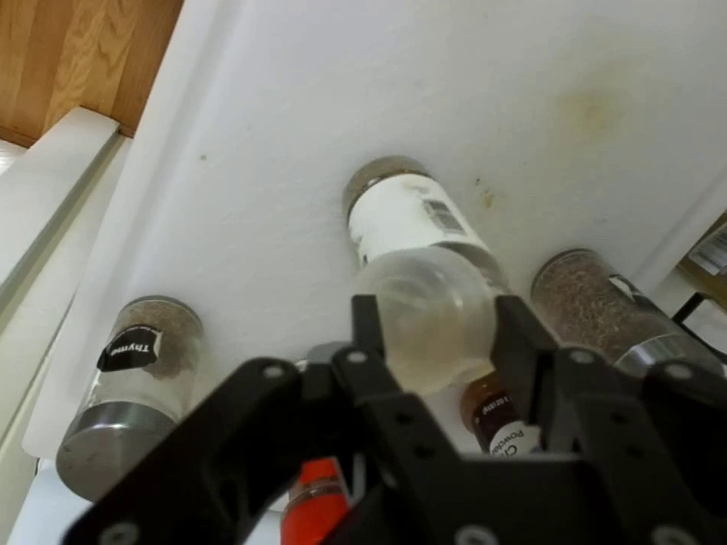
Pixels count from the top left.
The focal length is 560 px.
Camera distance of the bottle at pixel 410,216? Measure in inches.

Somewhere near 8.0in.

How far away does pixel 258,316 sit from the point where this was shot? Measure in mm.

It's roughly 284mm from the lens.

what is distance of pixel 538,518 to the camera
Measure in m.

About 0.084m from the camera.

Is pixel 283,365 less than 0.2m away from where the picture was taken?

yes

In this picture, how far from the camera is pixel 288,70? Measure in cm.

It's 22.7cm away.

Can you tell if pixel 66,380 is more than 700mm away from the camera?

no

